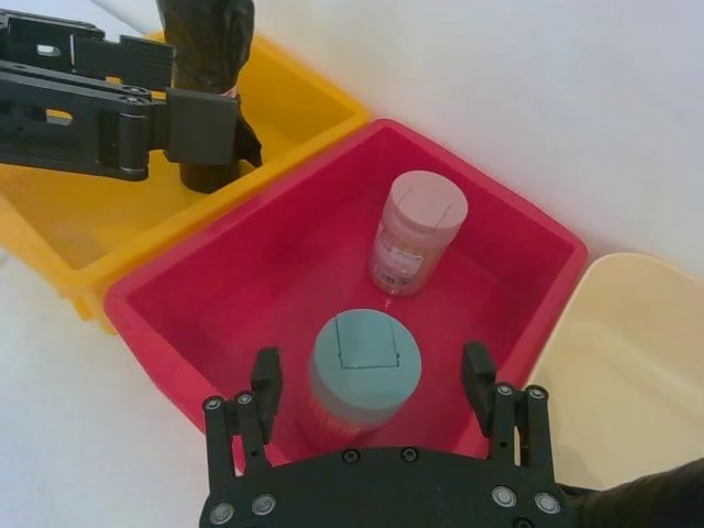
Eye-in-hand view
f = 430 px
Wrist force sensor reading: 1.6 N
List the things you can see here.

Two lidded containers, a red bin, a yellow bin, a cream bin, a black gripper and another black mechanical part.

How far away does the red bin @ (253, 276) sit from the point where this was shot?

About 29.6 centimeters.

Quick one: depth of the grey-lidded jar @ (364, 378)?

About 18.7 centimeters.

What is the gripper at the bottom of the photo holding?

Nothing, its fingers are open.

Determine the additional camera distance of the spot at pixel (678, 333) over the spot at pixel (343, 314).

About 9.7 centimeters.

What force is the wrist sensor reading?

The wrist force sensor reads 1.6 N.

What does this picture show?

An open black gripper is over a red bin with two lidded containers in it, with a yellow bin and a cream bin on either side and another black mechanical part at the upper left.

